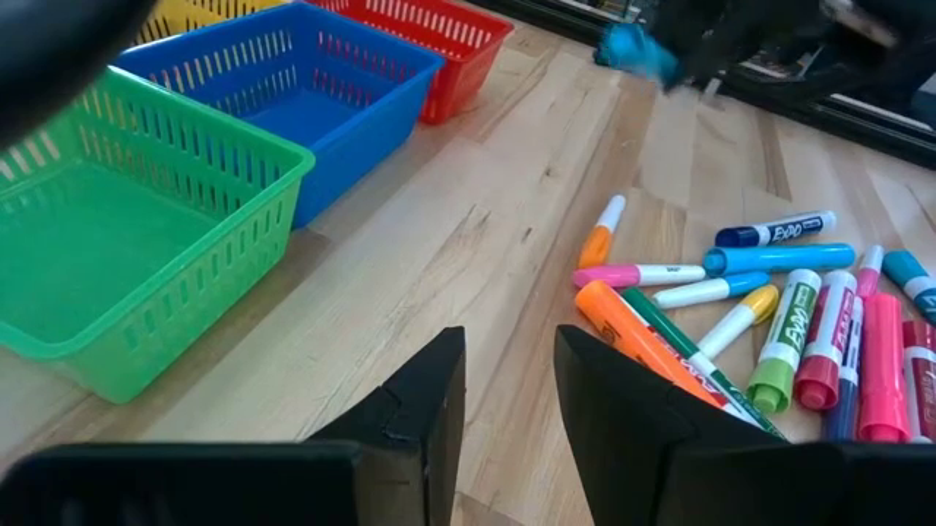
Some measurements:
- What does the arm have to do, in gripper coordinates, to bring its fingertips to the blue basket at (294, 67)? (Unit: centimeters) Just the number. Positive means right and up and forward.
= [-13.4, 7.4, 25.8]
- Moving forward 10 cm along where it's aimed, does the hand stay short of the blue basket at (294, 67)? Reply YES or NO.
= YES
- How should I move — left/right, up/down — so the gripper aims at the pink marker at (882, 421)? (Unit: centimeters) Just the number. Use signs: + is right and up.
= [17.7, -8.3]
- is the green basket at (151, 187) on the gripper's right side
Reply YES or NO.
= NO
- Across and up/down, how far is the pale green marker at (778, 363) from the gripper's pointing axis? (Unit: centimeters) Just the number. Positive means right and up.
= [13.7, -6.4]
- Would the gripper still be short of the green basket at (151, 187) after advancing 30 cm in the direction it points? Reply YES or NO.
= NO
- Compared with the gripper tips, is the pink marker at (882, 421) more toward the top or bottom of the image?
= bottom
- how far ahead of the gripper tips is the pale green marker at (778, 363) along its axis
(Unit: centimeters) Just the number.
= 10.0
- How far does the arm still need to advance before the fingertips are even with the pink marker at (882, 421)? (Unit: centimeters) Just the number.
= 8.1
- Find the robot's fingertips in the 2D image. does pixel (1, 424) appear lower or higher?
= lower
